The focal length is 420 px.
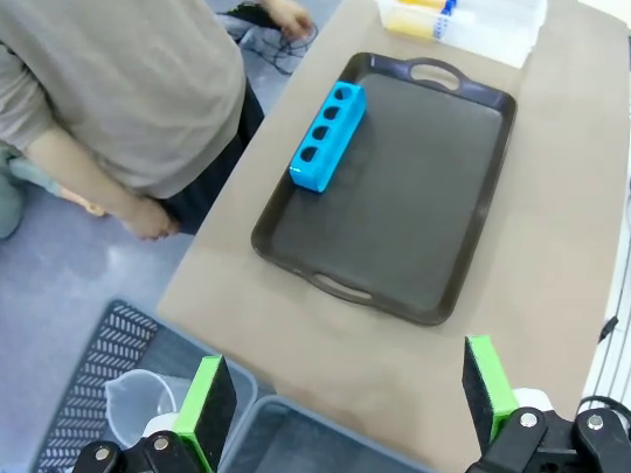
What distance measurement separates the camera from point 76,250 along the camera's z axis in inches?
69.21

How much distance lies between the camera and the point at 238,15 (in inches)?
74.56

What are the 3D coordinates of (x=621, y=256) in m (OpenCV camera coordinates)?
(0.564, 0.036, 0.641)

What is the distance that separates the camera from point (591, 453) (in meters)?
0.072

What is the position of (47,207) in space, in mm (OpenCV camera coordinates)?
(-1385, -153, 1892)

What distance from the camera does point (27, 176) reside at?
1.776m

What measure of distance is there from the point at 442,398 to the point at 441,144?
0.366 metres

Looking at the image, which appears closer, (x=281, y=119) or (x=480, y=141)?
(x=480, y=141)

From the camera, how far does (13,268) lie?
1.799 meters

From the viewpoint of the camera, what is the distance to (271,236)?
604 millimetres

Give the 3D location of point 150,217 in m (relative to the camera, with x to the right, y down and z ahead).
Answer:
(-0.315, -0.036, 0.769)

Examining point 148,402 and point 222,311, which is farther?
point 222,311

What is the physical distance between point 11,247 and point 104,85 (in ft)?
6.173

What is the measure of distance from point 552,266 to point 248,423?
44.1 cm

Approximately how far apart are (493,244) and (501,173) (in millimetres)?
115

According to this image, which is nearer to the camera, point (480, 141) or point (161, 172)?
point (480, 141)

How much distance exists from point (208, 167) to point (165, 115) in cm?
17.4

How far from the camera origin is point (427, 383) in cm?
50.2

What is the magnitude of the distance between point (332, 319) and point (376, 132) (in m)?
0.293

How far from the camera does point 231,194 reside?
646mm

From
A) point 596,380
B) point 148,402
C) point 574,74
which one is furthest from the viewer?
point 574,74

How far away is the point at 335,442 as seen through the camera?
0.486 m

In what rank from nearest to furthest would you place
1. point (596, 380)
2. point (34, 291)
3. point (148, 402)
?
point (148, 402), point (596, 380), point (34, 291)
